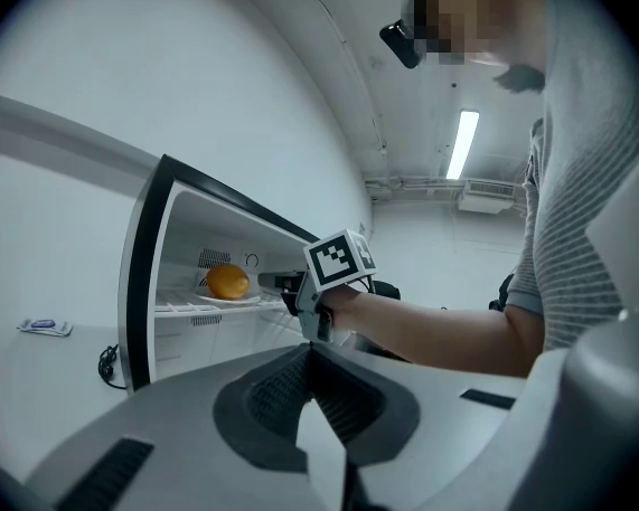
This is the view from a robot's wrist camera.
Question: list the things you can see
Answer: An open fridge, an orange fruit, a person's arm, a gripper with a marker cube, a black cable, a small packet on the wall side and a ceiling light.

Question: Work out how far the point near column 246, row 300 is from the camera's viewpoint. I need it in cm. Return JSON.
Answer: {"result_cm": 31.7}

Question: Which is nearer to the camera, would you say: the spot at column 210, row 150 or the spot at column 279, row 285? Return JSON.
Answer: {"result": "spot at column 279, row 285"}

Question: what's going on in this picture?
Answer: A person is holding a gripper device with a marker cube up to a white compartment with a round orange item on its shelf.

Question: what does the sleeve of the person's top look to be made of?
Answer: Ribbed knit fabric

